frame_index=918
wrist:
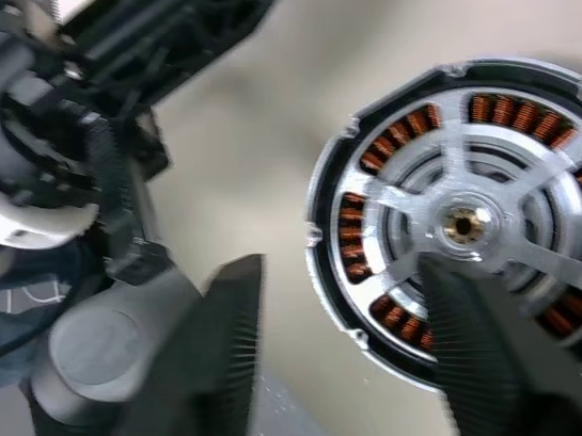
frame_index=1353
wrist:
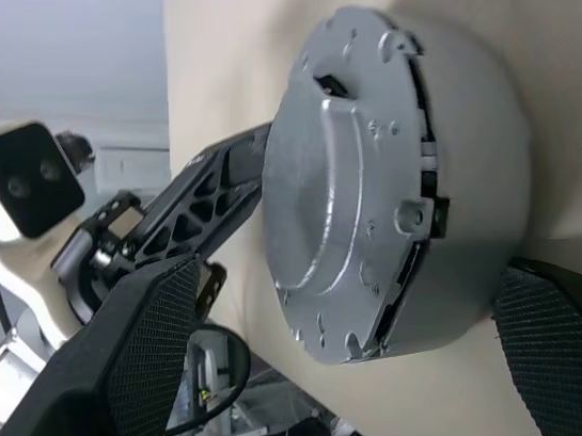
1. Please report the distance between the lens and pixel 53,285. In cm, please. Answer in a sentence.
It's 15.5 cm away.
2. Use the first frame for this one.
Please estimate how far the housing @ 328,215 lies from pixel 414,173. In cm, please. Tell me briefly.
Estimated: 3.0 cm.
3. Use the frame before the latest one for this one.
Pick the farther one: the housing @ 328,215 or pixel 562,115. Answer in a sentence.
The housing @ 328,215 is deeper.
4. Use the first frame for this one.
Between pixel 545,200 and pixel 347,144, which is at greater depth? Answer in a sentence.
Pixel 347,144 is more distant.
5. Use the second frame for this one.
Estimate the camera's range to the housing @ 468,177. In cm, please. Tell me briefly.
7.5 cm, roughly.
